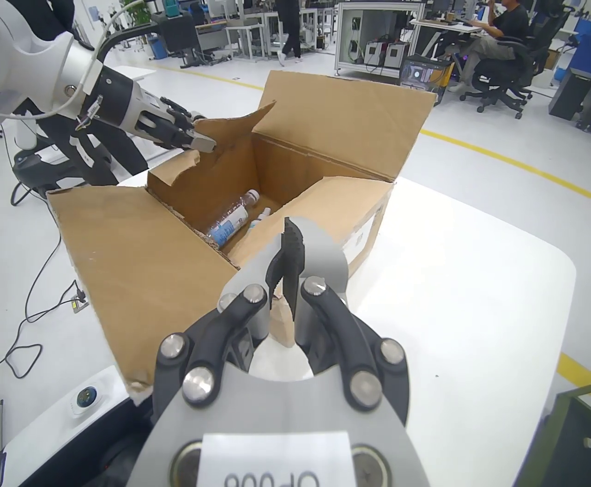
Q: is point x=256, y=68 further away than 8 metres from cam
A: no
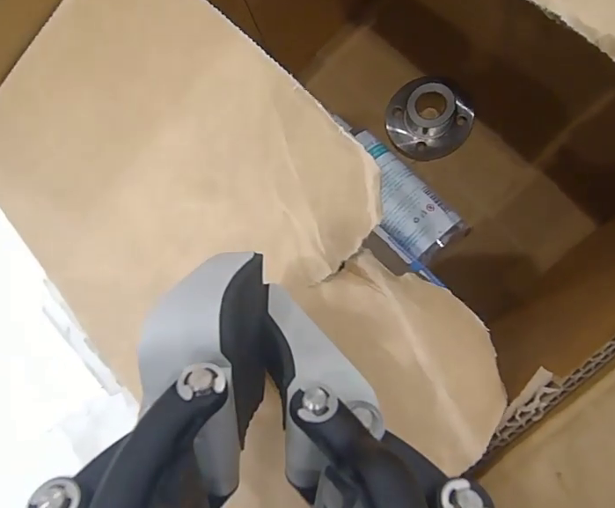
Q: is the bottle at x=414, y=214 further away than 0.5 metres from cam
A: no
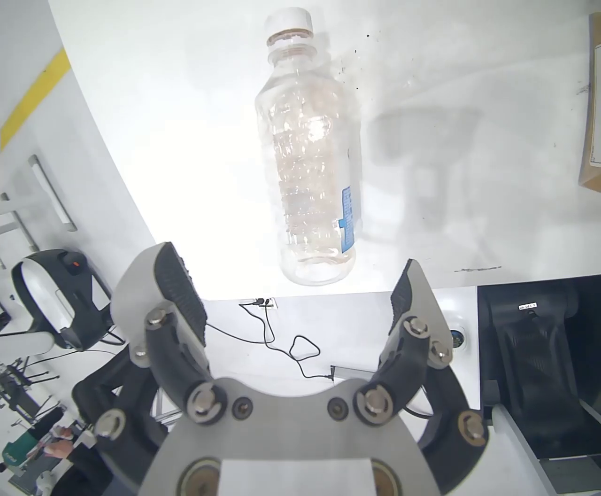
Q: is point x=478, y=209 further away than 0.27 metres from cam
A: no
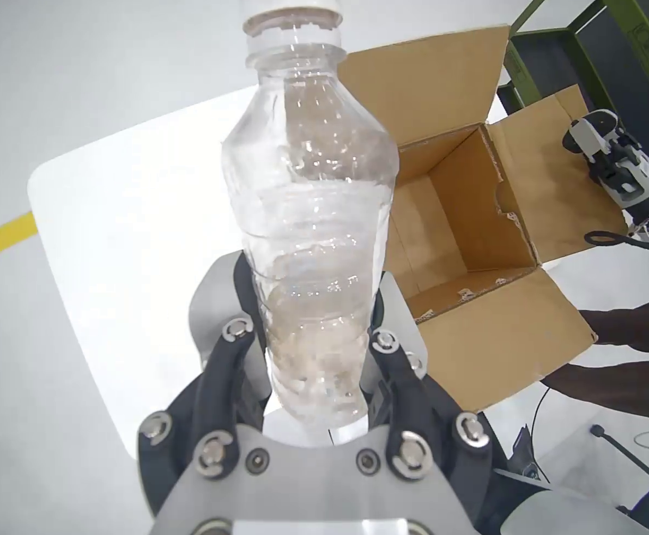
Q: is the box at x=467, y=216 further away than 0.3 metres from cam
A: yes
